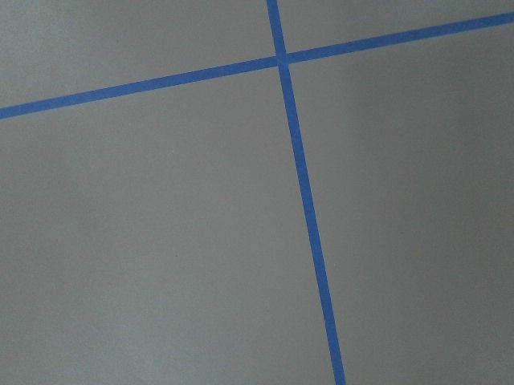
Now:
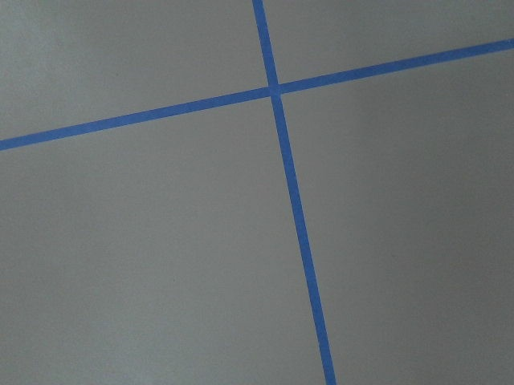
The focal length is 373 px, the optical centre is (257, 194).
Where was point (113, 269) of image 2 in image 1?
[113, 244]
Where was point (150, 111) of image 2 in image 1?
[152, 81]
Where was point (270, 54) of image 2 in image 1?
[278, 22]
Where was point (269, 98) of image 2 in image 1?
[276, 67]
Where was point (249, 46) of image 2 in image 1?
[256, 14]
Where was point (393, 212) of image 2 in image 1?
[403, 188]
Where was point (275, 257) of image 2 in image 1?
[280, 233]
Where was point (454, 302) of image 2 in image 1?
[464, 281]
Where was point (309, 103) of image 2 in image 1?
[318, 73]
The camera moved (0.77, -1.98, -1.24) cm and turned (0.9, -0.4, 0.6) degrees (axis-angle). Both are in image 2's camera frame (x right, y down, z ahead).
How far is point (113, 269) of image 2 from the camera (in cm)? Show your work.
Match in image 1: (113, 244)
Lens distortion: small
With the camera's turn undone = (113, 244) rotated by (-0.9, 0.4, -0.6) degrees = (116, 251)
Disparity in y = 251 - 269 = -18 px
Pixels from centre = 251 - 194 = 57 px
Depth = (focal length * move down - pixels from centre * move ahead) / disparity = (373 * (-1.98) - 57 * (-1.24)) / (-18) = (-738.54 - (-70.68)) / (-18) = -667.86 / (-18) = 37.1 cm
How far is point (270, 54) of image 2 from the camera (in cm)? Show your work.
Match in image 1: (278, 22)
Lens distortion: small
With the camera's turn undone = (278, 22) rotated by (-0.9, 0.4, -0.6) degrees = (279, 29)
Disparity in y = 29 - 54 = -25 px
Pixels from centre = 29 - 194 = -165 px
Depth = (focal length * move down - pixels from centre * move ahead) / disparity = (373 * (-1.98) - (-165) * (-1.24)) / (-25) = (-738.54 - 204.6) / (-25) = -943.14 / (-25) = 37.7 cm
